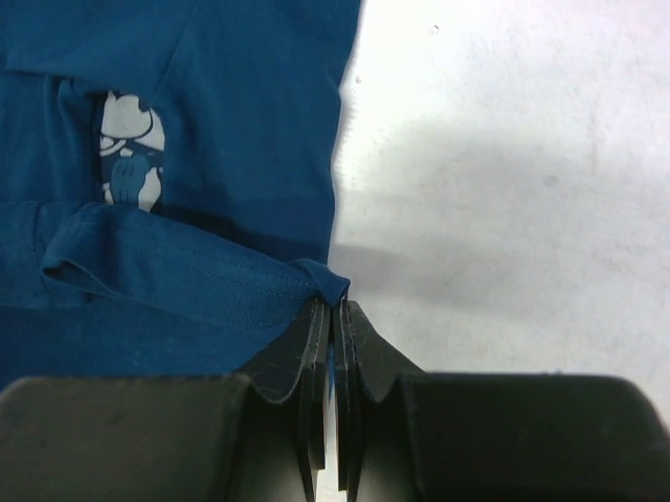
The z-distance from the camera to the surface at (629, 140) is 18.0 centimeters.
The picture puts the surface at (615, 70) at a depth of 17.5 centimeters.
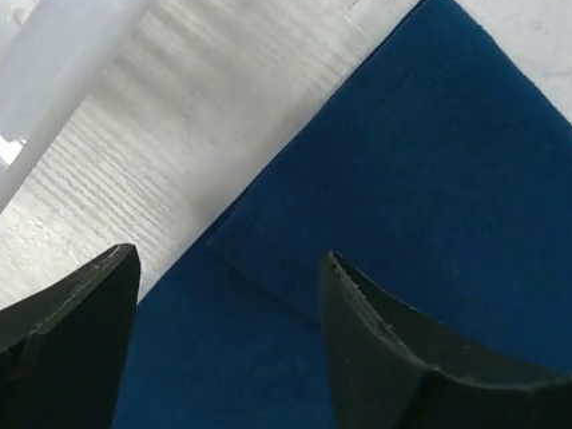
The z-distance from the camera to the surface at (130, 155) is 18.5 centimeters.
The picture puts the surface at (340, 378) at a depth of 11.6 centimeters.
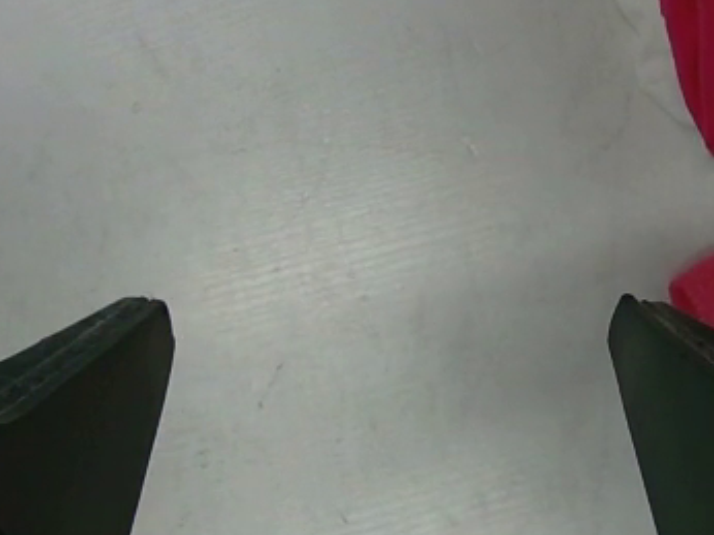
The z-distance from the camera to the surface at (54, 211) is 37.2 centimeters.
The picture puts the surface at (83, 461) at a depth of 11.3 centimeters.
